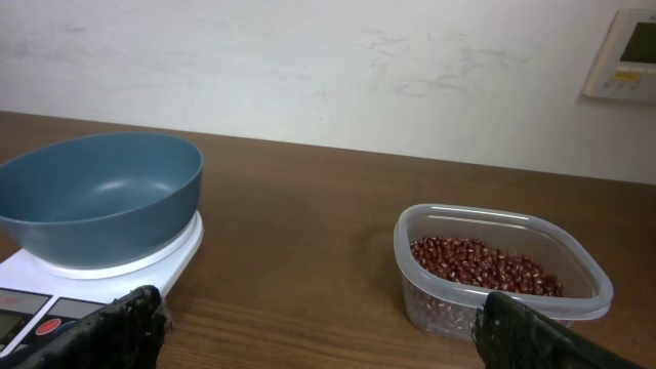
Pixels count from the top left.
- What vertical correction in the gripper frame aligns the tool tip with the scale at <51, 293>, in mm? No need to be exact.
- 124 mm down
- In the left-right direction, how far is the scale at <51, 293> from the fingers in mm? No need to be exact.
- 226 mm to the left
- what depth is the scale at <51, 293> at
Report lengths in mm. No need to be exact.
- 272 mm
